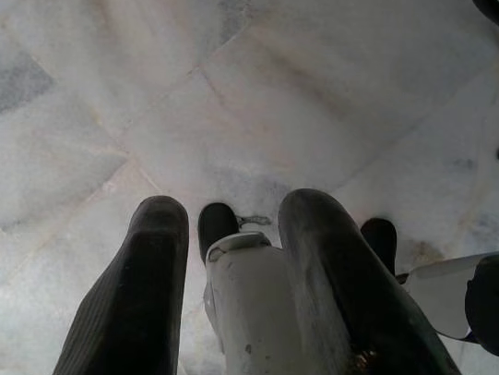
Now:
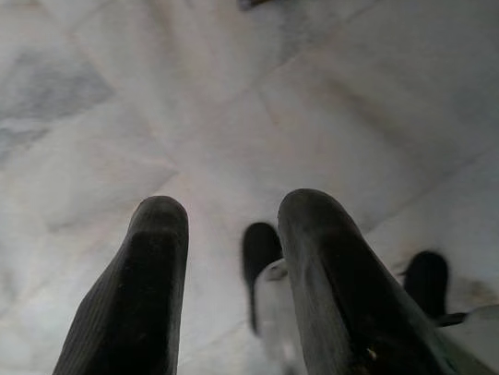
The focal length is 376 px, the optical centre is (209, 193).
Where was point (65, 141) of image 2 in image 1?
[9, 136]
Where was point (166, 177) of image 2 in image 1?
[116, 165]
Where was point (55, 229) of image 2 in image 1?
[8, 227]
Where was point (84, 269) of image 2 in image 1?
[42, 264]
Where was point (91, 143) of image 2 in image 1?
[36, 136]
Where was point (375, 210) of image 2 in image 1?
[325, 181]
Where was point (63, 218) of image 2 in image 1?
[14, 215]
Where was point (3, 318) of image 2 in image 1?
out of view
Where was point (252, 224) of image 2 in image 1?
[207, 205]
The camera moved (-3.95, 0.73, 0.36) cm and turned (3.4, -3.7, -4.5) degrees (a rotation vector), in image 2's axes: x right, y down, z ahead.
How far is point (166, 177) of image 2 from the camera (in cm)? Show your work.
Match in image 1: (116, 165)
Lens distortion: small
With the camera's turn undone = (116, 165) rotated by (-3.4, 3.7, 4.5) degrees = (143, 181)
Parallax in x = 143 - 166 = -23 px
Pixels from centre = 143 - 209 = -66 px
Depth = (focal length * move right - pixels from centre * move ahead) / parallax = (376 * (-3.95) - (-66) * 0.36) / (-23) = (-1485.2 - (-23.76)) / (-23) = -1461.44 / (-23) = 63.5 cm
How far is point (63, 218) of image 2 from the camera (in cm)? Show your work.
Match in image 1: (14, 215)
Lens distortion: small
With the camera's turn undone = (14, 215) rotated by (-3.4, 3.7, 4.5) degrees = (41, 222)
Parallax in x = 41 - 63 = -22 px
Pixels from centre = 41 - 209 = -168 px
Depth = (focal length * move right - pixels from centre * move ahead) / parallax = (376 * (-3.95) - (-168) * 0.36) / (-22) = (-1485.2 - (-60.48)) / (-22) = -1424.72 / (-22) = 64.8 cm
